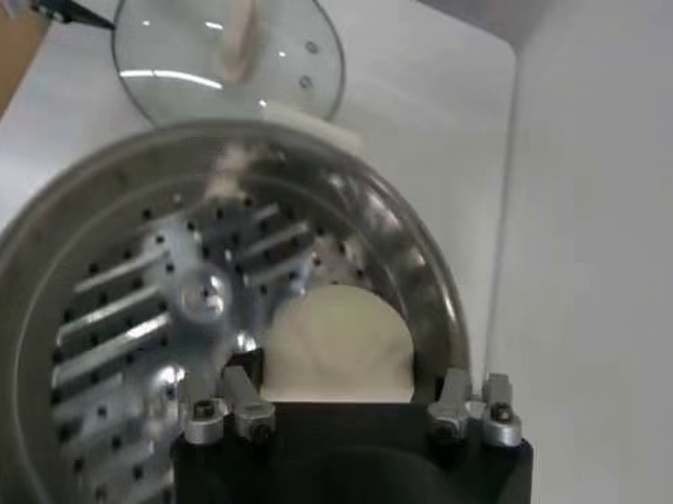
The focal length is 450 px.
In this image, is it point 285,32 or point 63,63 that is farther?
point 285,32

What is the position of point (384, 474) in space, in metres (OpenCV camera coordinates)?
(0.014, 0.064, 0.130)

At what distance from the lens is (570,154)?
52.9cm

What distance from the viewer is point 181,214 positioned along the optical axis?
1.106 ft

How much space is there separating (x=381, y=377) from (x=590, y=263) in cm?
33.8

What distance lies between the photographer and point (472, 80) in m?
0.658

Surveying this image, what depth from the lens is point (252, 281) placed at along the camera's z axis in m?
0.353

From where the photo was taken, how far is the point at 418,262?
309 mm

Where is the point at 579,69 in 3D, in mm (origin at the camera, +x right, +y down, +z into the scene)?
(298, -225, 563)

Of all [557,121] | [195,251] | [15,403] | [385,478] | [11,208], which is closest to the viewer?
[385,478]

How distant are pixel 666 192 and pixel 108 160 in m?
0.442

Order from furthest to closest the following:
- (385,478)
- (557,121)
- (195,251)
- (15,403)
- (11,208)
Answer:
(557,121)
(11,208)
(195,251)
(15,403)
(385,478)

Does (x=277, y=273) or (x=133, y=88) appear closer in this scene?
(x=277, y=273)

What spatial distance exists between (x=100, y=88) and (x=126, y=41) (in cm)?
6.9

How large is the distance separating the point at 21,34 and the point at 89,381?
49.86 inches

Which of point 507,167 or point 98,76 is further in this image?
point 507,167

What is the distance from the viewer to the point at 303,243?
1.190 ft

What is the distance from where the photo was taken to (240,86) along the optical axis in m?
0.540

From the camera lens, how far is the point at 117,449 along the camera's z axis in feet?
0.983

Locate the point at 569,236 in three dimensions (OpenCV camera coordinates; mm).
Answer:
(251, -17, 494)

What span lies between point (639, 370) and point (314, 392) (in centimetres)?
30.5

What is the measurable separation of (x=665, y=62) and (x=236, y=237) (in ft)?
1.432

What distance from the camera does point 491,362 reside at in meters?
0.540
